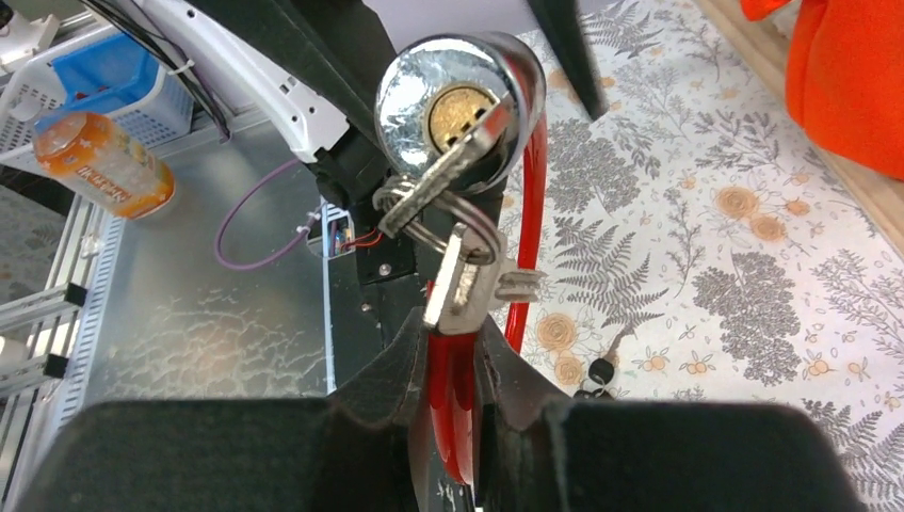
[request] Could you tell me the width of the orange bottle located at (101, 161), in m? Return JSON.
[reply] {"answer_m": 0.109}
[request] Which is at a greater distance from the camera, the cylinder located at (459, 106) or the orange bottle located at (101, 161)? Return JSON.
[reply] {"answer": "orange bottle"}
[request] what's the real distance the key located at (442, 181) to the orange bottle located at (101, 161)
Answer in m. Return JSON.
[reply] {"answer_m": 0.707}
